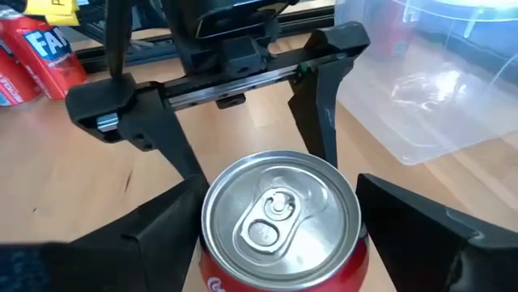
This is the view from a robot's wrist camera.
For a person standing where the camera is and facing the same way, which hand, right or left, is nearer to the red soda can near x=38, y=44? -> Left
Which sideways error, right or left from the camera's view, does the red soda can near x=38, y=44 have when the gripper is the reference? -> Left
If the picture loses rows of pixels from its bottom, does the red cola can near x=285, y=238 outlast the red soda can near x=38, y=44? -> No
